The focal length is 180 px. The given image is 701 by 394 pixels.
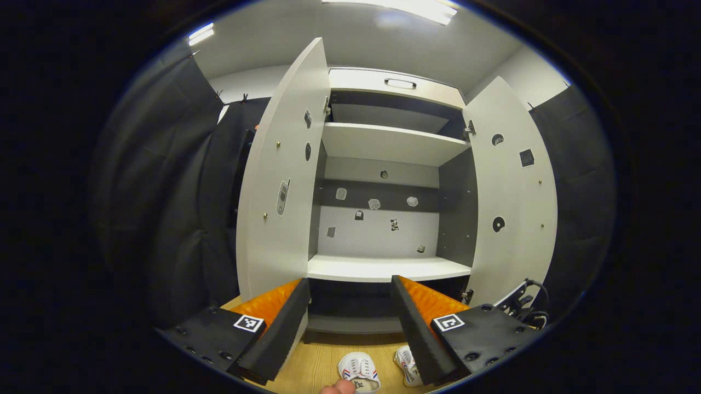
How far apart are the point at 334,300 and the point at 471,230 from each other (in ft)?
1.74

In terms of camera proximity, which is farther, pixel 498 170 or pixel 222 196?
pixel 222 196

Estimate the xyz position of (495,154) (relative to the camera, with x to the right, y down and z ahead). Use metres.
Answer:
(0.393, -0.132, 0.335)

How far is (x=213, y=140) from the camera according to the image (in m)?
0.80

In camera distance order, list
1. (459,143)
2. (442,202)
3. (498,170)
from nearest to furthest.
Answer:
(498,170) < (459,143) < (442,202)

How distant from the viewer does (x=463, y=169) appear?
503 millimetres

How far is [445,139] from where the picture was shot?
0.46 meters

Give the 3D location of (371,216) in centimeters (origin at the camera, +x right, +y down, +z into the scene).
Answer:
(8.7, 8.5, 67.2)

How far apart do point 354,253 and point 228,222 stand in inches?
28.19

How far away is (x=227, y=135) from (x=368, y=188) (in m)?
0.95

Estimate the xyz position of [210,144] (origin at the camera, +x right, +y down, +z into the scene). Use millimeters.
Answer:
(-863, -371, 785)

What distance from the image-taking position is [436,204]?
0.67 m

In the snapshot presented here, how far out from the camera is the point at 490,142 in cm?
34.8

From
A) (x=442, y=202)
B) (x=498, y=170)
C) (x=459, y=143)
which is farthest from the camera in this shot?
(x=442, y=202)

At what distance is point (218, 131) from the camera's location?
0.83 metres

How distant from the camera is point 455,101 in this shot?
45.7 centimetres

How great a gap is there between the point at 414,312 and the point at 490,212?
0.43 metres

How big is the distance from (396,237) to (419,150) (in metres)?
0.38

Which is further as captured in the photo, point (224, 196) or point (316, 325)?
point (224, 196)

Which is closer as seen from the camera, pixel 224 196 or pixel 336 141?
pixel 336 141

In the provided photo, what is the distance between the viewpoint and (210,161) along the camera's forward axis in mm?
774

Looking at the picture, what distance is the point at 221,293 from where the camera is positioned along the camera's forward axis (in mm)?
703

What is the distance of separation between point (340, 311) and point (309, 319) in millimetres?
109
